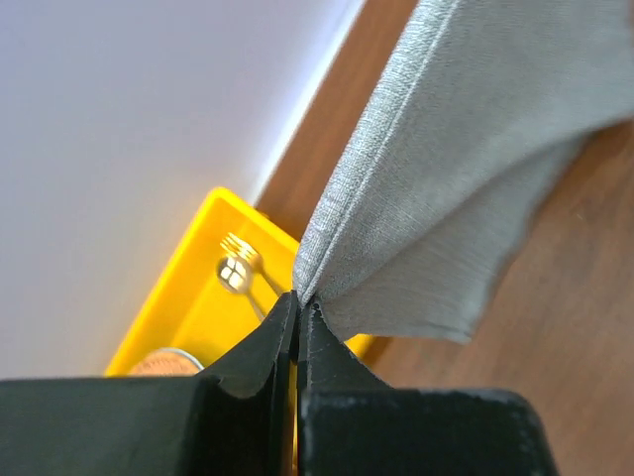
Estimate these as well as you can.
How far away does the surface at (213, 194) sit from the point where this was shot in millimetres? Roughly is fine. Answer in a sentence.
Answer: The image puts the surface at (213, 194) at a depth of 428 millimetres.
How far away does the surface at (428, 18) sit from the point where this was shot in millimetres? Roughly is fine. Answer in a sentence.
Answer: The image puts the surface at (428, 18) at a depth of 126 millimetres.
How far away does the surface at (203, 81) sit from the point where this was shot in millimetres? Roughly is fine. Answer in a sentence.
Answer: The image puts the surface at (203, 81) at a depth of 380 millimetres.
How far away does the surface at (112, 309) sit from the point where this was shot in millimetres? Roughly is fine. Answer in a sentence.
Answer: The image puts the surface at (112, 309) at a depth of 422 millimetres.
